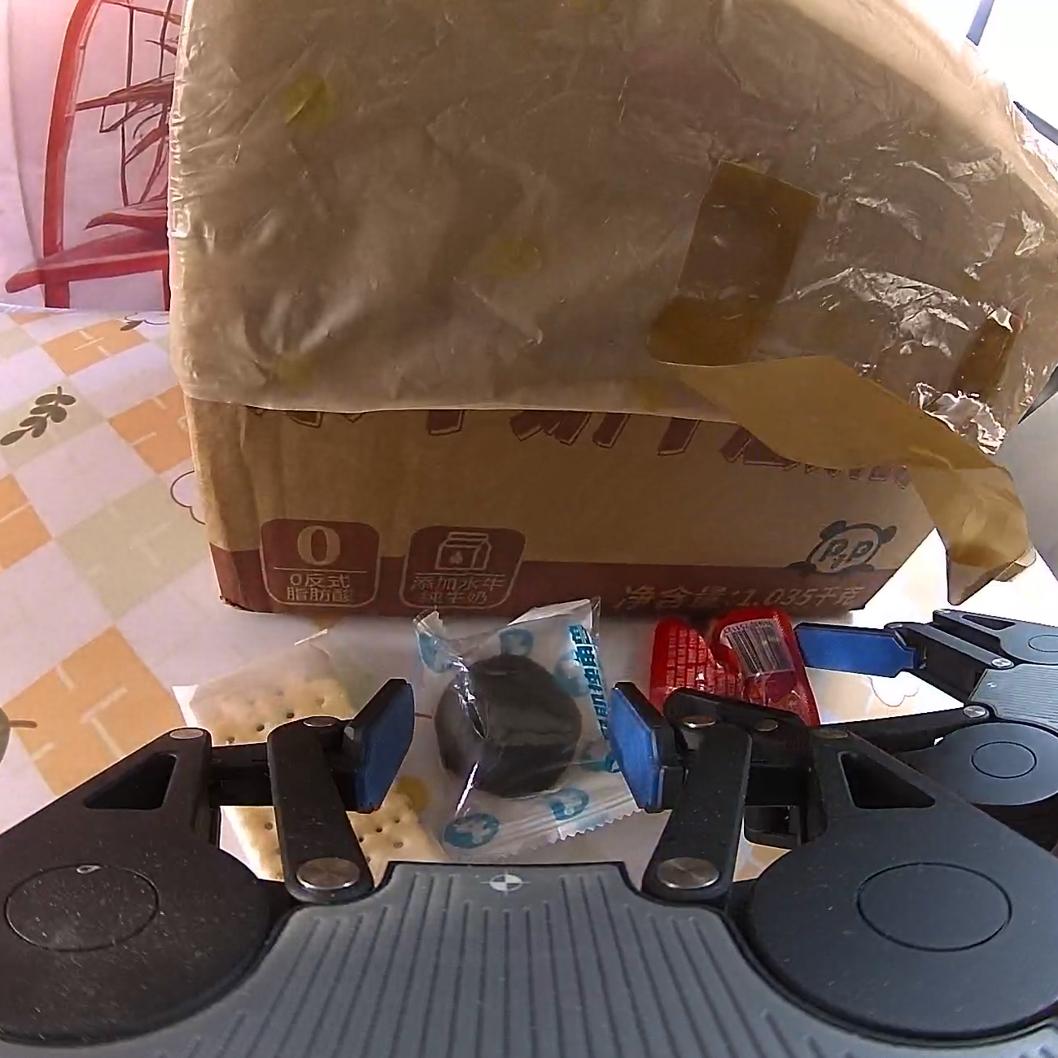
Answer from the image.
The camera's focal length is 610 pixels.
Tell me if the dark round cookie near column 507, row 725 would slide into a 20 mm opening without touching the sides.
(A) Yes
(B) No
B
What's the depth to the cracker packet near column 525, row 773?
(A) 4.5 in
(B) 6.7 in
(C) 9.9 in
B
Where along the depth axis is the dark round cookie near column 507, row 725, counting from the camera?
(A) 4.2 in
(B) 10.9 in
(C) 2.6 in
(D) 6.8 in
D
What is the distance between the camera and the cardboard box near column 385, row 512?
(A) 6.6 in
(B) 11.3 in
A
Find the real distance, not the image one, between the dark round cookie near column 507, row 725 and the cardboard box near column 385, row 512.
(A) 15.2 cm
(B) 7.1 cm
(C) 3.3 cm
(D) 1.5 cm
B
